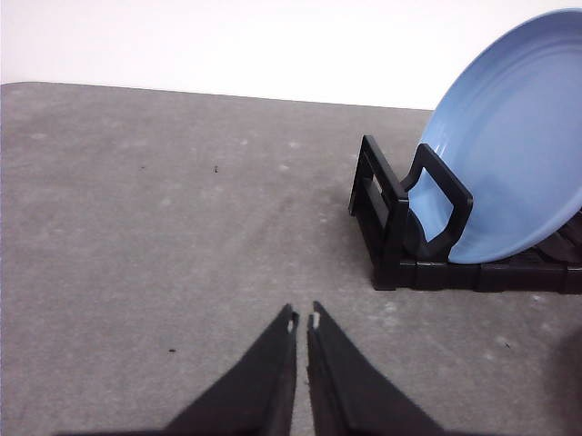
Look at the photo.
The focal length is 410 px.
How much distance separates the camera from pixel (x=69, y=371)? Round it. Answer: Approximately 9in.
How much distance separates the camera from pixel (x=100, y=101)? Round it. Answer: Approximately 24in.
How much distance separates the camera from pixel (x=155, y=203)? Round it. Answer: Approximately 15in.
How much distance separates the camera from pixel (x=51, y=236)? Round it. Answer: Approximately 13in.
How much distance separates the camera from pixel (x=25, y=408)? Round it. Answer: Approximately 8in.
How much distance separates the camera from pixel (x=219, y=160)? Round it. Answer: Approximately 19in.
